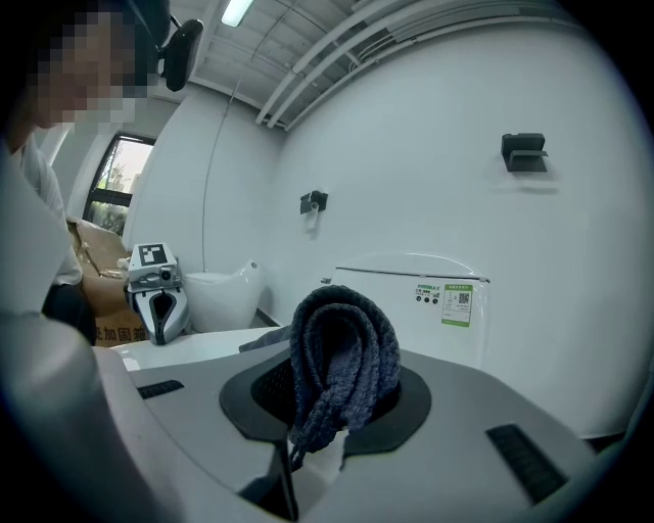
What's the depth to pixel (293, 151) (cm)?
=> Estimated at 155.0 centimeters.
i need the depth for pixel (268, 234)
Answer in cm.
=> Around 166.5 centimeters.
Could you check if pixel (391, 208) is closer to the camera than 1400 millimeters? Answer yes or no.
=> yes
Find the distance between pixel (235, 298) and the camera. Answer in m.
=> About 1.038 meters.
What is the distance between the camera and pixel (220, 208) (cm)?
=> It's 147.0 centimeters away.
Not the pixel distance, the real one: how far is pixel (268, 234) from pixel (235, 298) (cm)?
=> Best guess: 85.9 centimeters.
